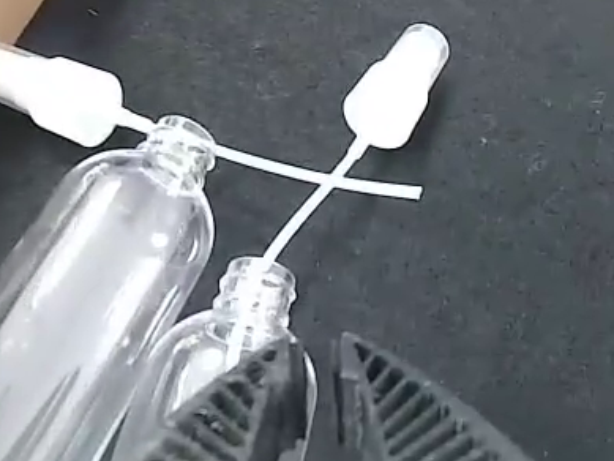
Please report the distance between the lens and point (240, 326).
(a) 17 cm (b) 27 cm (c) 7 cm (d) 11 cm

(a)

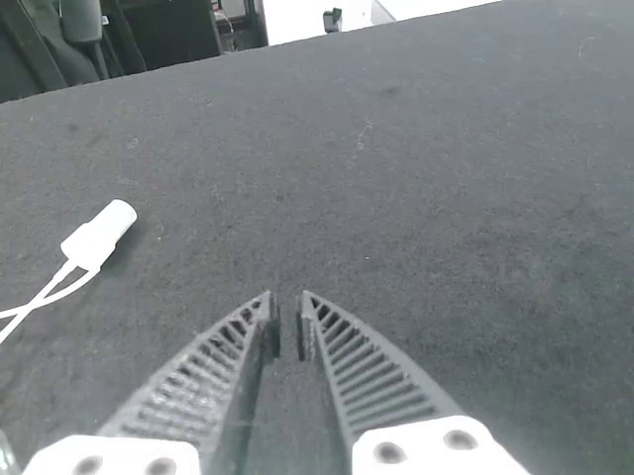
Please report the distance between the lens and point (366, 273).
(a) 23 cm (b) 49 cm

(a)

